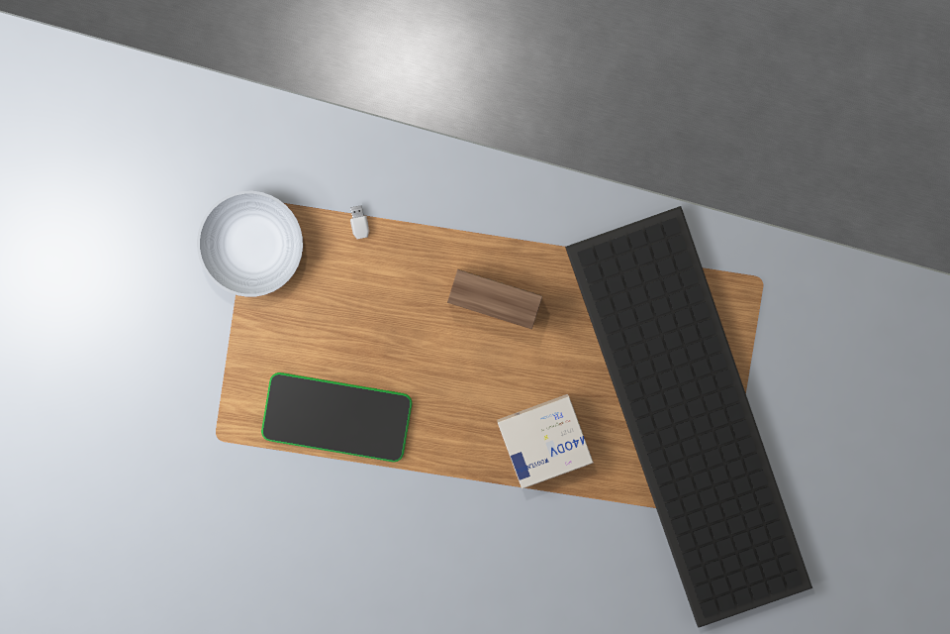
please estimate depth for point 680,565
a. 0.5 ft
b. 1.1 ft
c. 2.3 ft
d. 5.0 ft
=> d.
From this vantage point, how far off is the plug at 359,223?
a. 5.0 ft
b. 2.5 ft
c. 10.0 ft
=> a.
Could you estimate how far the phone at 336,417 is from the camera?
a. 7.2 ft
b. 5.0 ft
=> b.
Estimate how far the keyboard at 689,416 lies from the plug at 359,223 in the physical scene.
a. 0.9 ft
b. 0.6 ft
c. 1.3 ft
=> c.
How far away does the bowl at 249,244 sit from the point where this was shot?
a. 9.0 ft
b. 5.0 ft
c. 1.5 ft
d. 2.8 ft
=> b.
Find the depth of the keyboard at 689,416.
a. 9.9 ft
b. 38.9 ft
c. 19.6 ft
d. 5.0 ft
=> d.
